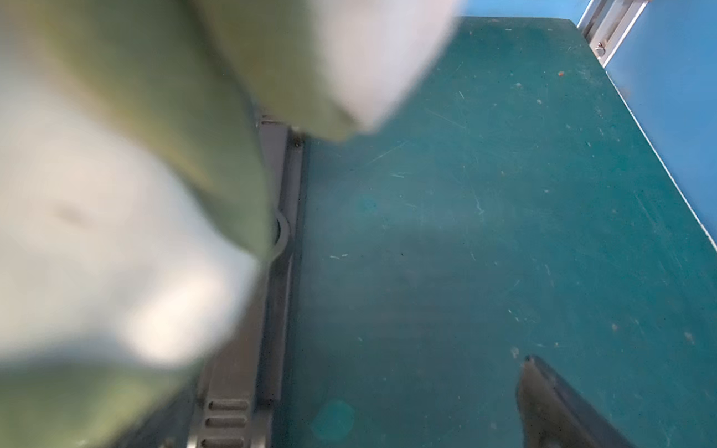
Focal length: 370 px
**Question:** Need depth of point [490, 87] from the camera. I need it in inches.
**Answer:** Around 12.4 inches.

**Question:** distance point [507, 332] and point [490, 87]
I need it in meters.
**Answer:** Around 0.196 meters.

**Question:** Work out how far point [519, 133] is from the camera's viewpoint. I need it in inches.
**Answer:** Around 11.4 inches.

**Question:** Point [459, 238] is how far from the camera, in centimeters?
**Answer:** Around 24.0 centimeters.

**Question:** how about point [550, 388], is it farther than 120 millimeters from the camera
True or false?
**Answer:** False.

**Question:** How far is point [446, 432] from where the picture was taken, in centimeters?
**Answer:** Around 18.8 centimeters.

